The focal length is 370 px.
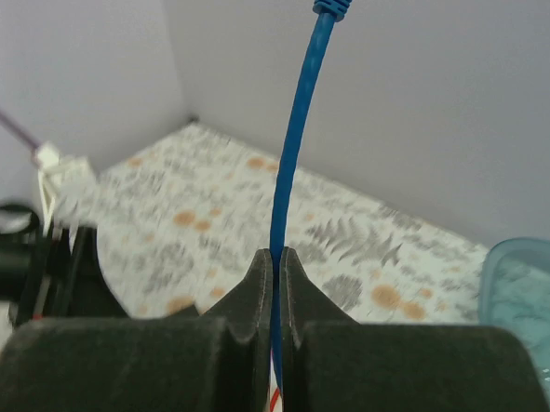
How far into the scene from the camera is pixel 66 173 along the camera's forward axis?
32.1cm

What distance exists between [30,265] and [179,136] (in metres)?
0.608

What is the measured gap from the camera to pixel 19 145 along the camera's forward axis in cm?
65.8

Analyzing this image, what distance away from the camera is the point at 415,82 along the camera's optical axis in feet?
1.714

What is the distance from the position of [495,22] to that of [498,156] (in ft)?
0.575

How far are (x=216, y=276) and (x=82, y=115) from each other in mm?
448

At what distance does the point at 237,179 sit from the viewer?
28.66 inches

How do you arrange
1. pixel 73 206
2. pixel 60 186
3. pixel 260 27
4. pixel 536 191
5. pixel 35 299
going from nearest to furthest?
pixel 35 299
pixel 60 186
pixel 536 191
pixel 260 27
pixel 73 206

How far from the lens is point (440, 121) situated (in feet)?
1.737

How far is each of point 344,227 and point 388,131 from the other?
17.3 centimetres

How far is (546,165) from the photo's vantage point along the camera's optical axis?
1.545 ft

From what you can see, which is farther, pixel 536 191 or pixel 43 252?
pixel 536 191

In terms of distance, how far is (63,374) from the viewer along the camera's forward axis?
0.031 meters

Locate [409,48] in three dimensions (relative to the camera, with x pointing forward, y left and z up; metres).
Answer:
(0.502, -0.187, 0.218)

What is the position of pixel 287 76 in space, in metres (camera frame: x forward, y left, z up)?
(0.666, -0.022, 0.235)

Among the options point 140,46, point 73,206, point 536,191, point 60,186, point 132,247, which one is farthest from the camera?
point 140,46

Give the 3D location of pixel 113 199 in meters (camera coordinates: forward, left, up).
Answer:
(0.697, 0.307, 0.012)

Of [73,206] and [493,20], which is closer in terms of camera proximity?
[493,20]

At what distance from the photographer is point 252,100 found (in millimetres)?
758

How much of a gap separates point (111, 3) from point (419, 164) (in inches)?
24.97

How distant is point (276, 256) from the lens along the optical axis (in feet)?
0.431

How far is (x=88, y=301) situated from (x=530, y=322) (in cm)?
52.7

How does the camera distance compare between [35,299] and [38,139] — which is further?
[38,139]
